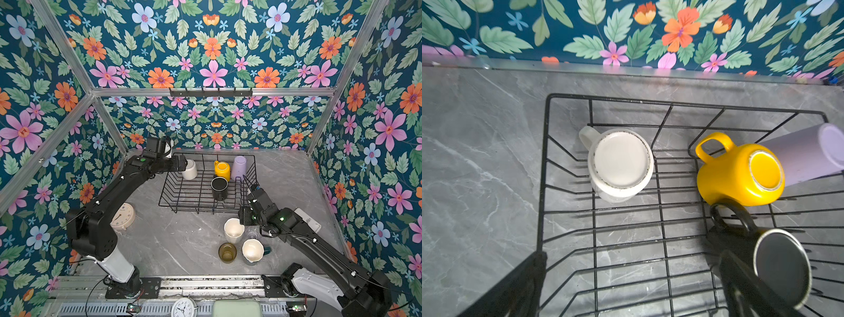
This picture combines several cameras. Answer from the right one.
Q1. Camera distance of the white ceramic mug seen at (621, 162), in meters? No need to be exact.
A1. 0.21

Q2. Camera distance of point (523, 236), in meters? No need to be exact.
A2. 0.26

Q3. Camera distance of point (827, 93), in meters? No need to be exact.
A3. 0.50

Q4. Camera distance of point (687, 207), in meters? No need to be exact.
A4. 0.33

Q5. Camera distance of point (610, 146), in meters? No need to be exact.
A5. 0.22

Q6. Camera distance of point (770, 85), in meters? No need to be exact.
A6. 0.46

